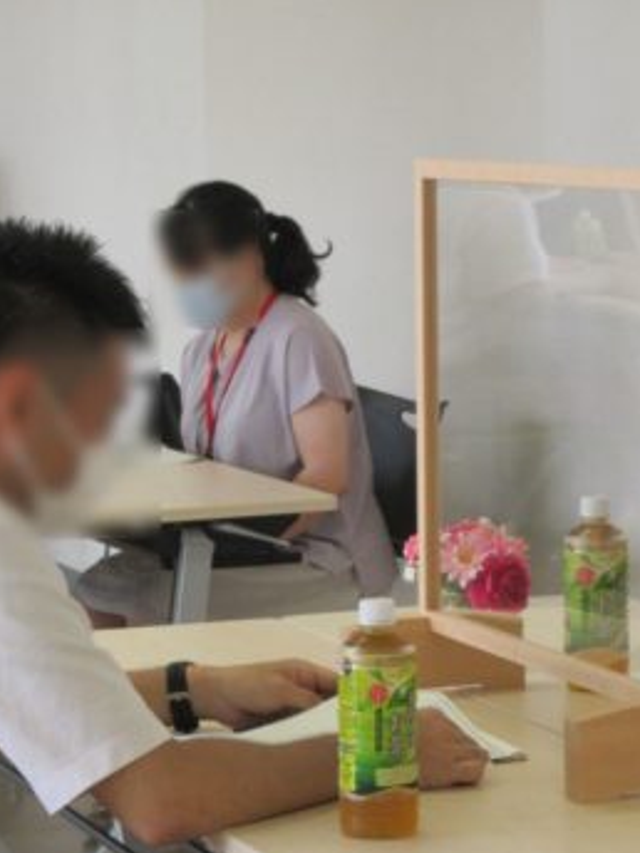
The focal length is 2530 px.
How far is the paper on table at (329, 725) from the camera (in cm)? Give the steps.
Opposite edges: (242, 733), (524, 758)
True size: about 26.9 cm
Size in pixels = sqrt((524 - 242)^2 + (758 - 733)^2) = 283 px
Distance = focal length * true size / size in pixels = 2530 * 26.9 / 283 = 240.5 cm
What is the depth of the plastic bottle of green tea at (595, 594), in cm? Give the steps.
Opposite edges: (596, 496), (596, 665)
True size: about 15.8 cm
Size in pixels = 665 - 496 = 169 px
Distance = focal length * true size / size in pixels = 2530 * 15.8 / 169 = 236.5 cm
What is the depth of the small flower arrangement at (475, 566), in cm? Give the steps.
Opposite edges: (402, 566), (531, 566)
True size: about 13.4 cm
Size in pixels = 531 - 402 = 129 px
Distance = focal length * true size / size in pixels = 2530 * 13.4 / 129 = 262.8 cm
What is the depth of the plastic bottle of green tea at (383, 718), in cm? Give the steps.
Opposite edges: (379, 597), (377, 839)
True size: about 20.0 cm
Size in pixels = sqrt((379 - 377)^2 + (839 - 597)^2) = 242 px
Distance = focal length * true size / size in pixels = 2530 * 20.0 / 242 = 209.1 cm
